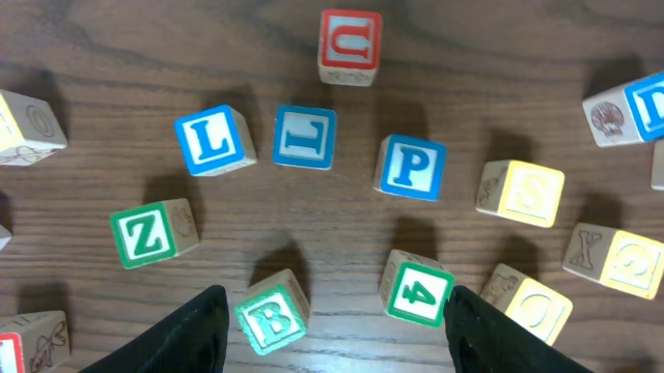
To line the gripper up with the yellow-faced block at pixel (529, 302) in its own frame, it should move 10.3 cm to the right and 5.8 cm down.
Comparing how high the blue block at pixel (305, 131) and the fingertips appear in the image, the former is higher.
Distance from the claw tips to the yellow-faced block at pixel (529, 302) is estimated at 13.2 cm.
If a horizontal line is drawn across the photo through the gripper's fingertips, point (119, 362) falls below it.
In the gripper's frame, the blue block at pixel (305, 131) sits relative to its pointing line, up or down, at 2.2 cm up.
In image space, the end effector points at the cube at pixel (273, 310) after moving down.
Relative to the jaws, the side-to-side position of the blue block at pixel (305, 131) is 1.4 cm to the left.
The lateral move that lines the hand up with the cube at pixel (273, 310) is 3.1 cm to the left.
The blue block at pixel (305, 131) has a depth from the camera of 17.2 cm.
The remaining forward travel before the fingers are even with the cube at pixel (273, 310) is 5.7 cm.
